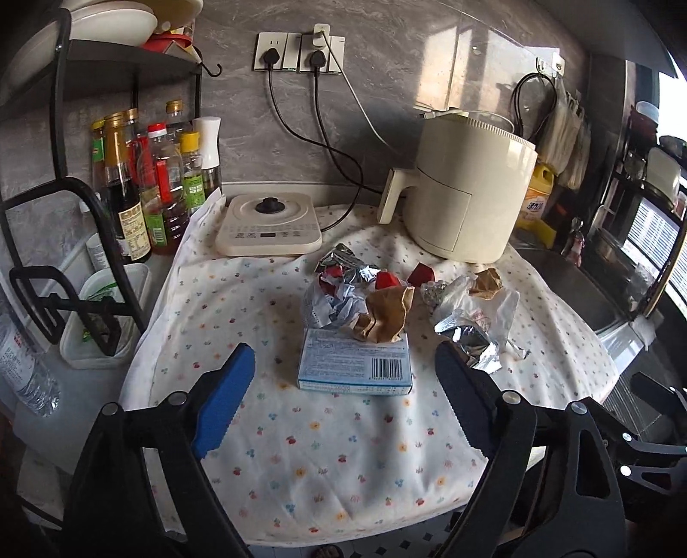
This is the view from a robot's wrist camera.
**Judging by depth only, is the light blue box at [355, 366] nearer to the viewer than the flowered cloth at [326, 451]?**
No

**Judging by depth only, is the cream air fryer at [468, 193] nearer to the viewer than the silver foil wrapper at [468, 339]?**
No

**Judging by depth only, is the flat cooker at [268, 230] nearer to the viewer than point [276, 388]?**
No

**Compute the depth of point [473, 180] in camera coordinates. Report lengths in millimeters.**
Estimated at 360 mm.

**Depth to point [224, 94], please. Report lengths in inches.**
Its depth is about 15.8 in.

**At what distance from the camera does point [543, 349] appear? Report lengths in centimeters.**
Close to 29.7 cm.

